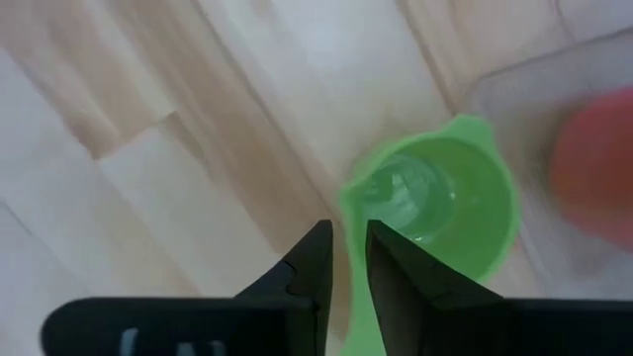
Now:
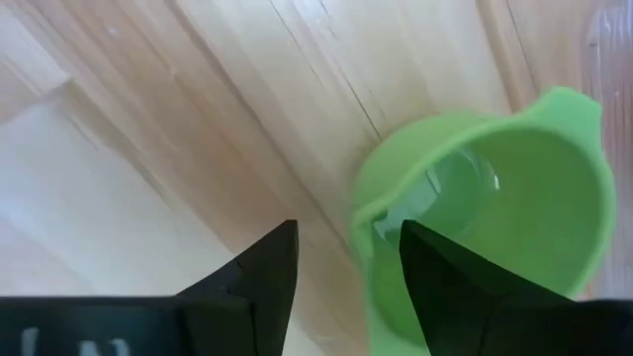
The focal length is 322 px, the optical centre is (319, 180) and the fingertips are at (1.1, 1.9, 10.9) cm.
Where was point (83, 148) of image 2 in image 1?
[175, 155]
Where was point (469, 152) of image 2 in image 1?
[419, 159]
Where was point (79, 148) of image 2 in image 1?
[173, 155]
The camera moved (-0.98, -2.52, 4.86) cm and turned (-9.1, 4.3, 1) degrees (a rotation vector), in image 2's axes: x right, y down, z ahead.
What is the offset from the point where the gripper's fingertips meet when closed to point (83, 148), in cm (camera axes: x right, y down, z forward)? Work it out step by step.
In image 1: (175, 155)
Lens distortion: small
Without the rotation = (175, 155) rotated by (9.1, -4.3, -1) degrees = (140, 103)
Disparity in x = 140 - 83 = 57 px
Pixels from centre = 140 - 319 = -179 px
Depth = (focal length × move right - pixels from centre × move ahead) / disparity = (322 × (-0.98) - (-179) × 4.86) / 57 = (-315.56 - (-869.94)) / 57 = 554.38 / 57 = 9.7 cm
Right of the camera = (x - centre x) × depth / focal length = (83 - 319) × 9.7 / 322 = -7.1 cm
Down from the camera = (y - centre y) × depth / focal length = (148 - 180) × 9.7 / 322 = -1.0 cm
From the fingertips = (right, down, depth) - fingertips = (-7.1, -1.0, 9.7) - (1.1, 1.9, 10.9) = (-8.2, -2.9, -1.2) cm
Between the fingers? no
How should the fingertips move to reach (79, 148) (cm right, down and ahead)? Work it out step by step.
In image 1: (173, 155)
Lens distortion: small
Without the rotation = (173, 155) rotated by (9.1, -4.3, -1) degrees = (138, 103)
Disparity in x = 138 - 79 = 59 px
Pixels from centre = 138 - 319 = -181 px
Depth = (focal length × move right - pixels from centre × move ahead) / disparity = (322 × (-0.98) - (-181) × 4.86) / 59 = (-315.56 - (-879.66)) / 59 = 564.1 / 59 = 9.6 cm
Right of the camera = (x - centre x) × depth / focal length = (79 - 319) × 9.6 / 322 = -7.2 cm
Down from the camera = (y - centre y) × depth / focal length = (148 - 180) × 9.6 / 322 = -1.0 cm
From the fingertips = (right, down, depth) - fingertips = (-7.2, -1.0, 9.6) - (1.1, 1.9, 10.9) = (-8.3, -2.9, -1.3) cm
Between the fingers? no
